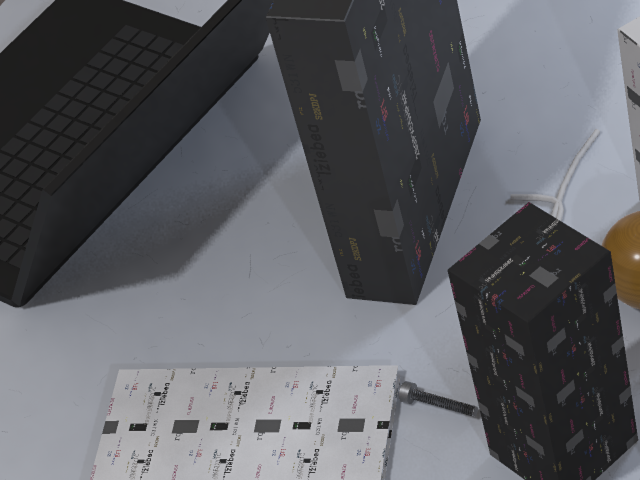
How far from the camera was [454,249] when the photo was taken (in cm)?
156.4

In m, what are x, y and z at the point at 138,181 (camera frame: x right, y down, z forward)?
(-0.146, -0.047, 1.678)

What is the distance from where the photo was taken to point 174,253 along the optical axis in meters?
1.62

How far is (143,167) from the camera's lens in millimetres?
1655

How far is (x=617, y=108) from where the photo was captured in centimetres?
163.3

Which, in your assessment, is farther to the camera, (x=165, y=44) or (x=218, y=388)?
(x=165, y=44)

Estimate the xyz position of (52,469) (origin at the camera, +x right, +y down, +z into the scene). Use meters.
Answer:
(-0.192, 0.165, 1.495)

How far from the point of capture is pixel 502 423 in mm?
1374

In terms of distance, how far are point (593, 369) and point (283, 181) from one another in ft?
1.33

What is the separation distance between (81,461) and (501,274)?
38.3cm

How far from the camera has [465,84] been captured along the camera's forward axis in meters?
1.60

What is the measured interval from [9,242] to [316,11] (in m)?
0.42

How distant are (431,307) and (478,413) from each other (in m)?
0.11

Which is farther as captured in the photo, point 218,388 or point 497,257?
point 218,388

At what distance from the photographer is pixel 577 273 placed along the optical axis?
1265 millimetres

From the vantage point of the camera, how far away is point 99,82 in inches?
69.31

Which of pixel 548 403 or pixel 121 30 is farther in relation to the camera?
pixel 121 30

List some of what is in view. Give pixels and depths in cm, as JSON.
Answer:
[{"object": "laptop", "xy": [80, 95], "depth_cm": 175.4}]
